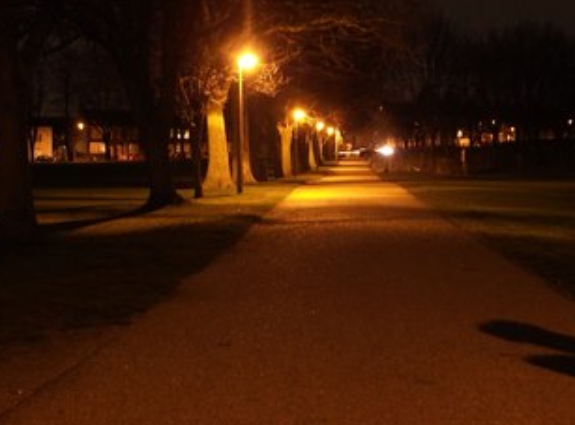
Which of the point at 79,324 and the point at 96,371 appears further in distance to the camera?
the point at 79,324

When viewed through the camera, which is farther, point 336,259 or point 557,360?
point 336,259

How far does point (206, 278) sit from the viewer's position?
1457 cm

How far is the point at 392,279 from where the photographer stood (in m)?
14.3

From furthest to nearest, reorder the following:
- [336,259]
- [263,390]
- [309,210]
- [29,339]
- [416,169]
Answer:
[416,169] → [309,210] → [336,259] → [29,339] → [263,390]

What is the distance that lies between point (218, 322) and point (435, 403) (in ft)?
12.3

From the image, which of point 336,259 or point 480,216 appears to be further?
point 480,216

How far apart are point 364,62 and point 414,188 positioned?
5830 mm

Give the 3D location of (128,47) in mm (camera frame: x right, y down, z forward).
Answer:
(-4180, -4330, 30032)

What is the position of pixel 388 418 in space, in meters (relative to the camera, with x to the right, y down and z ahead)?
(0.63, 1.29, 7.12)

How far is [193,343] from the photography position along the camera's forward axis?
979 centimetres

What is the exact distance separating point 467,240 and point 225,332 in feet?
34.6

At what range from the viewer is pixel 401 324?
35.6 feet

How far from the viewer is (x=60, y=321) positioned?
435 inches

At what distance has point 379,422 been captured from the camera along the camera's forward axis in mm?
7024

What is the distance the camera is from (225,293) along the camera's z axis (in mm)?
13101

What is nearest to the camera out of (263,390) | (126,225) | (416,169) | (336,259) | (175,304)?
(263,390)

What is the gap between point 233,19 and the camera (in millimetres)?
30025

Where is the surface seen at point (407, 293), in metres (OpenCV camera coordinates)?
(1.38, 0.93, 13.11)

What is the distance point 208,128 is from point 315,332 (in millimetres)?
29366

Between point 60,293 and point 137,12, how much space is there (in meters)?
17.4

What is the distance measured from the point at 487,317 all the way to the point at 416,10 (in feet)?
84.3

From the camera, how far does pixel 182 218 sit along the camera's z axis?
26.9 metres
